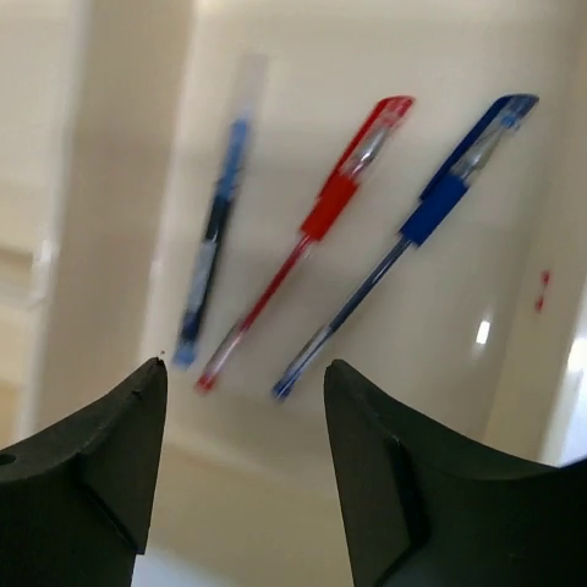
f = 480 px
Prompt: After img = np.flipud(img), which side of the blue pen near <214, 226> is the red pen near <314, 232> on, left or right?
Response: right

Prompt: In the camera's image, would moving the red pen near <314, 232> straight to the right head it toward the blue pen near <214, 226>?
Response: no

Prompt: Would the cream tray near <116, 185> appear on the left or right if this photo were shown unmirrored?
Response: left

